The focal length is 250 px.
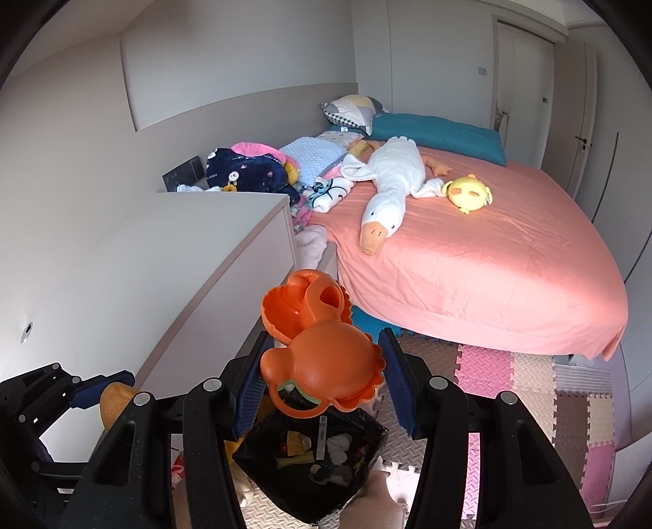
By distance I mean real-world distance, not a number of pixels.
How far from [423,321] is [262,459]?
2.567ft

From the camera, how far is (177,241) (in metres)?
0.395

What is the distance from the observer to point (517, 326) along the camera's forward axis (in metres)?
0.761

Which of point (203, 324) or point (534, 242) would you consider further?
point (534, 242)

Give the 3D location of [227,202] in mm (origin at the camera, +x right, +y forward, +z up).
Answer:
(-205, 481, 149)

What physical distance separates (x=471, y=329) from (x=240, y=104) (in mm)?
1350

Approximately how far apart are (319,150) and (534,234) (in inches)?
40.95

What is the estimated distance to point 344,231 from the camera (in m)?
0.860

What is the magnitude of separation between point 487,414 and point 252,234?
1.302 ft

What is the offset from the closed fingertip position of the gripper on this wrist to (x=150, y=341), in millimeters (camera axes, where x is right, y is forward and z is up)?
(-219, 117, -47)

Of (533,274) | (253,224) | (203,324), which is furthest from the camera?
(533,274)

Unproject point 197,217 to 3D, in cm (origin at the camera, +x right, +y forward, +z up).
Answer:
(-26.2, 45.5, 11.7)

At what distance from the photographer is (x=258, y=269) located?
442mm

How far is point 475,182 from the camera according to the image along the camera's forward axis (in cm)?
87.9

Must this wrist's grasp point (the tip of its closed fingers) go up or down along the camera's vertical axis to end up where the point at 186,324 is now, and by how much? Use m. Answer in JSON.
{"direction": "down", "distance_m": 0.029}

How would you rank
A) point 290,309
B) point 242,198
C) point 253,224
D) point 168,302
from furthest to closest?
point 242,198
point 253,224
point 168,302
point 290,309

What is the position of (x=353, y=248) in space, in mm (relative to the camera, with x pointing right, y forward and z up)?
(95, 851, 89)

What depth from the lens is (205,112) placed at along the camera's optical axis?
703 mm

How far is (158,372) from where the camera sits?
9.62 inches

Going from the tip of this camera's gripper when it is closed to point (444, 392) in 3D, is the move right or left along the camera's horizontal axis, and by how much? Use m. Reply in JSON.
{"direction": "right", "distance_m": 0.038}

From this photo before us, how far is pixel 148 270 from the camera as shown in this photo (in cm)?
34.4

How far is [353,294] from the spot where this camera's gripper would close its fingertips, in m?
0.864

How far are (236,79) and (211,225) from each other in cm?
83.2

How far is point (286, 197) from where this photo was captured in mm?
481

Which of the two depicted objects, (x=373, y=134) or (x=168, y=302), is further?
(x=373, y=134)

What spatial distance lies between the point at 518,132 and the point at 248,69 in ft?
13.004

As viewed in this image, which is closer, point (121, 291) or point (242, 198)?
point (121, 291)
